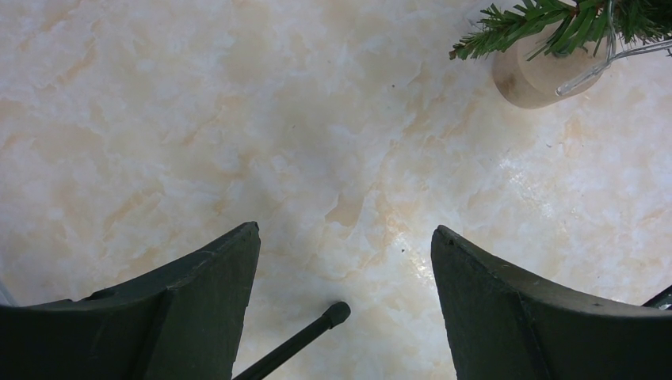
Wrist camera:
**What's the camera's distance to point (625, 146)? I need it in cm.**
32.3

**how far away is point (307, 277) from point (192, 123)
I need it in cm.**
18.8

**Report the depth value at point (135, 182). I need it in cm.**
33.8

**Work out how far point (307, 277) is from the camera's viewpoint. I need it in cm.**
33.6

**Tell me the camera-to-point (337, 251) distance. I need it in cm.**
33.4

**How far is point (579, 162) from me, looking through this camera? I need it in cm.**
32.4

